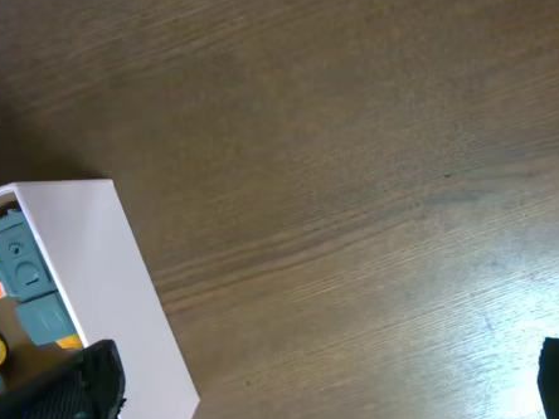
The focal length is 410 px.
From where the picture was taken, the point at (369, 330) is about 12 inches away.
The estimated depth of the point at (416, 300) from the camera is 12 inches.
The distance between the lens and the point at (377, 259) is 12 inches.
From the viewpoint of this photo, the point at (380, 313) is 12 inches away.
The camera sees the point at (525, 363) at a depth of 12 inches.
